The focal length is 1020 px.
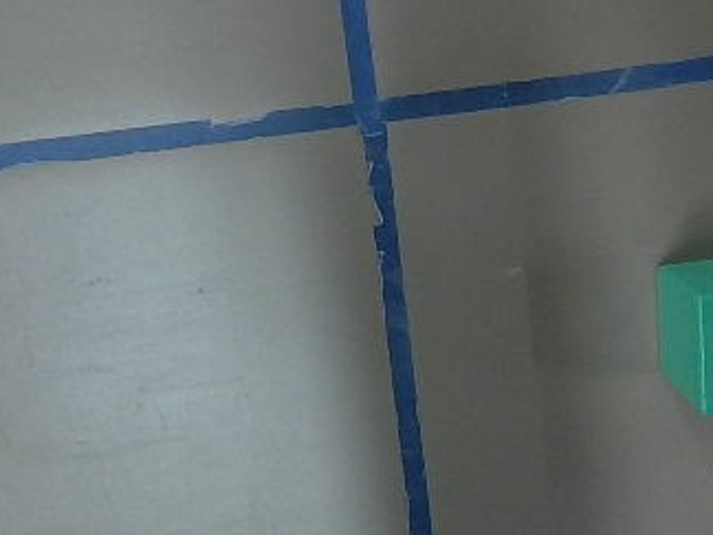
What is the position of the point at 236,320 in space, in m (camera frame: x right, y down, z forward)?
(-0.050, 0.022, 0.425)

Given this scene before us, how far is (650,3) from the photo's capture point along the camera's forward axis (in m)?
0.401

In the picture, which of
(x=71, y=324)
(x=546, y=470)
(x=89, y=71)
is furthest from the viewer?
(x=546, y=470)

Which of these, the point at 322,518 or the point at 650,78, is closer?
the point at 650,78

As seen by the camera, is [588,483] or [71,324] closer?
[71,324]

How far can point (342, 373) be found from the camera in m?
0.434

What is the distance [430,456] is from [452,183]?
0.396 feet

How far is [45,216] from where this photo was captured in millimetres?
411

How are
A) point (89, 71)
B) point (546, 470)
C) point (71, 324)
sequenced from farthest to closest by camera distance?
point (546, 470) > point (71, 324) > point (89, 71)

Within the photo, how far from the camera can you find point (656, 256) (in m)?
0.427

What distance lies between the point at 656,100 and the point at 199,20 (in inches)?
7.32

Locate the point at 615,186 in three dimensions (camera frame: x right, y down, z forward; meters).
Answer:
(0.107, -0.034, 0.419)

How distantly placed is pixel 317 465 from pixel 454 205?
0.127 m

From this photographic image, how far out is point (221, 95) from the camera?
1.319 feet

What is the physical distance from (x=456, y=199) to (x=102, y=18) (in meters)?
0.156

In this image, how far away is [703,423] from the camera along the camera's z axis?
44.8cm

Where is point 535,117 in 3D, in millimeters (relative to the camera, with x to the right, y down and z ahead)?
(73, -61, 410)

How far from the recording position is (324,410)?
438 millimetres

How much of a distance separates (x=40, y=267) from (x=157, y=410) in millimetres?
76

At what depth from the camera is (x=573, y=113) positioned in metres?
0.410

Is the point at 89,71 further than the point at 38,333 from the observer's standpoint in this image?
No

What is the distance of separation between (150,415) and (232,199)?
0.099 m

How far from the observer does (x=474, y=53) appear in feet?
1.321
